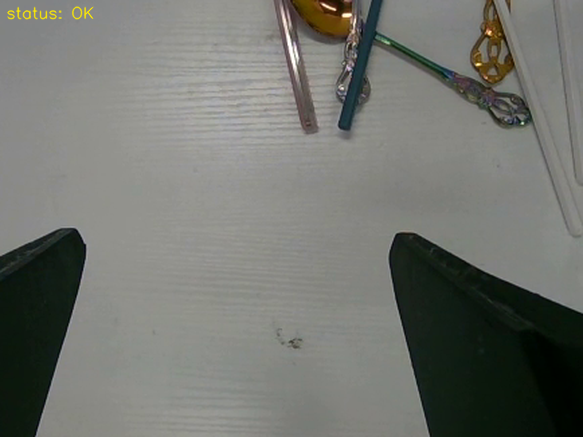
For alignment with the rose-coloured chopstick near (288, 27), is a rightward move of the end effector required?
Yes.
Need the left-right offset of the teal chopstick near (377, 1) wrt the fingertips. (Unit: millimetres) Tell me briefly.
From here, 77 millimetres right.
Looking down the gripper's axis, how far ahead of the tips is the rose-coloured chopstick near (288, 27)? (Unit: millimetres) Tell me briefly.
194 millimetres in the pointing direction.
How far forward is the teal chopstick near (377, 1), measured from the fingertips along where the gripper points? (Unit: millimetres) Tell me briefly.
202 millimetres more.
